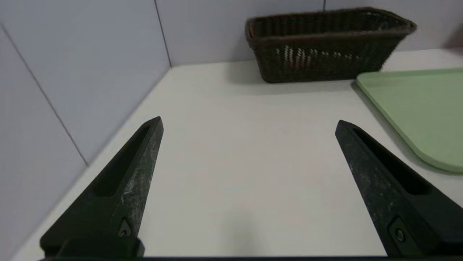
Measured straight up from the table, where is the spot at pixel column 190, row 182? Its height is 0.0 centimetres.
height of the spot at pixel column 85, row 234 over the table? Its height is 15.0 centimetres.
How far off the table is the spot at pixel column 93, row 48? Its height is 13.1 centimetres.
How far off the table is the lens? The camera is at 20.3 centimetres.
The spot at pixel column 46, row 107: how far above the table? It's 9.7 centimetres up.
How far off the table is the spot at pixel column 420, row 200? It's 13.9 centimetres up.
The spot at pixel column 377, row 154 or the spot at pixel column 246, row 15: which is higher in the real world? It's the spot at pixel column 377, row 154.
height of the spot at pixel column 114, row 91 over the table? It's 5.5 centimetres up.
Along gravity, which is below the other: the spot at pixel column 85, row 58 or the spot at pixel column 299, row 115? The spot at pixel column 299, row 115 is lower.
